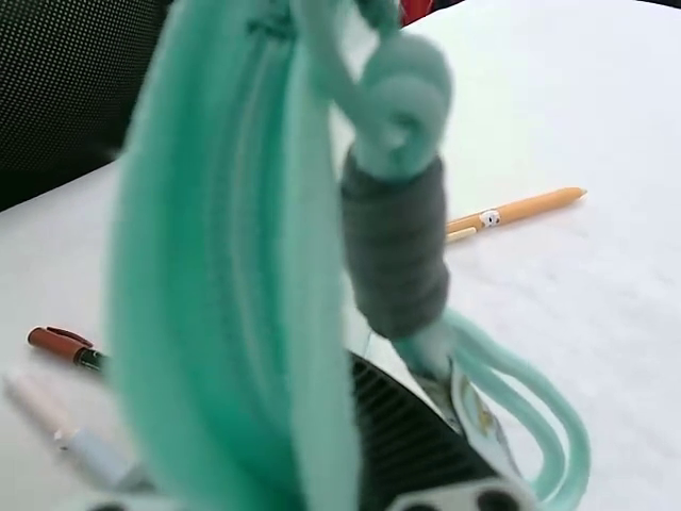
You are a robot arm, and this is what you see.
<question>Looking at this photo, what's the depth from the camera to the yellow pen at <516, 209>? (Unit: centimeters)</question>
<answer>31.8 cm</answer>
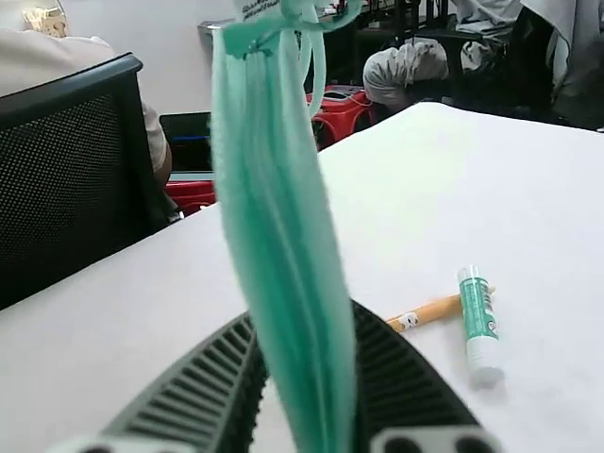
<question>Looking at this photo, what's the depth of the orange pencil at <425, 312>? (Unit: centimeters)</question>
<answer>31.3 cm</answer>
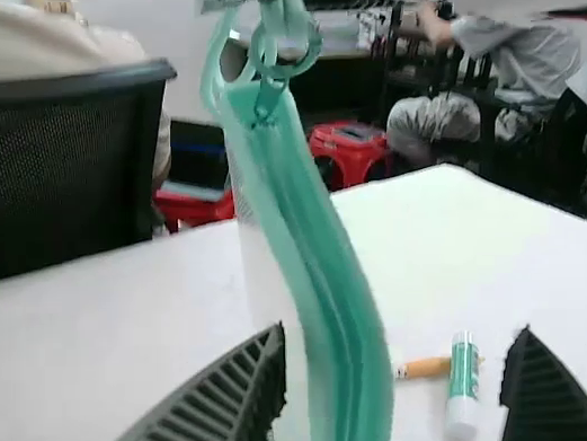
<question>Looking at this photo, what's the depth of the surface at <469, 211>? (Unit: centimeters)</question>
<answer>62.0 cm</answer>
